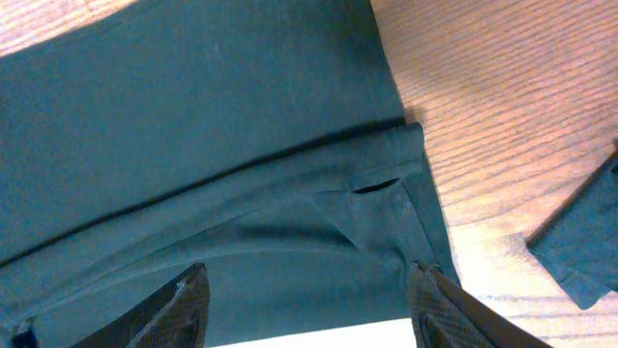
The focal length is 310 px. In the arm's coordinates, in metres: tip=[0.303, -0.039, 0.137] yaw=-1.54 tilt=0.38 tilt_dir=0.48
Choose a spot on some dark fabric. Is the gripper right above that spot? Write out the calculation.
Dark fabric: at (574, 246)
Where the gripper would land: (339, 200)
Offset right in the image ≈ 0.159 m
Offset up in the image ≈ -0.026 m
Image right, in the arm's axes = (cos(yaw), sin(yaw)) = (cos(-1.54), sin(-1.54)) = (0.031, -1.000)
Image up, in the arm's axes = (-sin(yaw), cos(yaw)) = (1.000, 0.031)
Move = offset right × image right + offset up × image up = 0.159 × (0.031, -1.000) + (-0.026) × (1.000, 0.031) = (-0.021, -0.160) m
Goal = tip + move = (0.303, -0.039) + (-0.021, -0.160) = (0.282, -0.199) m
Distance to move = √((-0.021)² + (-0.160)²) = 0.161 m
Lined up (within 0.02 m)? 0.161 ≥ 0.02, so no
